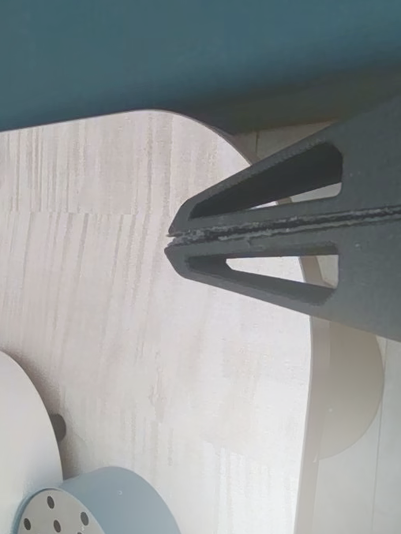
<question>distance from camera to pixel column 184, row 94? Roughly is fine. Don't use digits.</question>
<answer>twenty-nine inches</answer>
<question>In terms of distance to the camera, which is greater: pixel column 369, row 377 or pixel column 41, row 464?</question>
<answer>pixel column 369, row 377</answer>
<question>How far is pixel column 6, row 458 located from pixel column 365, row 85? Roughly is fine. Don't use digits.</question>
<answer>twenty-three inches</answer>
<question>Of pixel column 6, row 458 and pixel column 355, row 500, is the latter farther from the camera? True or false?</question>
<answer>true</answer>
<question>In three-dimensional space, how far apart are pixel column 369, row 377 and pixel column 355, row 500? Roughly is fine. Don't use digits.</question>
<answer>ten inches</answer>
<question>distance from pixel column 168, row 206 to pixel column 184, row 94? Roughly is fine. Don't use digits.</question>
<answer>nineteen inches</answer>
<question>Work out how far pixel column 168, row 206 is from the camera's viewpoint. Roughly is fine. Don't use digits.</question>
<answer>thirteen inches</answer>
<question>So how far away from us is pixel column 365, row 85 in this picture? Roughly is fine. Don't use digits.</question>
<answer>twenty-five inches</answer>
